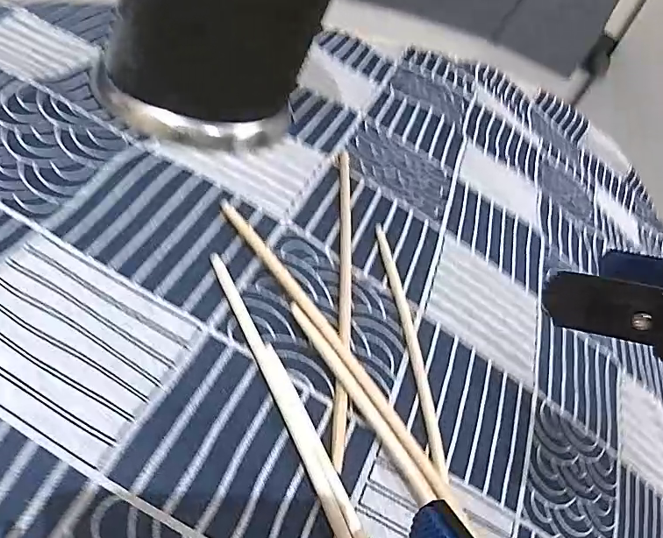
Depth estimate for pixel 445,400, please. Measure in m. 0.226 m
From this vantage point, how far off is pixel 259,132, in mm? 283 mm
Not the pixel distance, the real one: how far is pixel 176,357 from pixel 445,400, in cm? 11.6 cm
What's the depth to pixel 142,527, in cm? 13.5 cm
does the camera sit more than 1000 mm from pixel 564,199 nope
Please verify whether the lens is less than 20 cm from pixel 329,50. nope
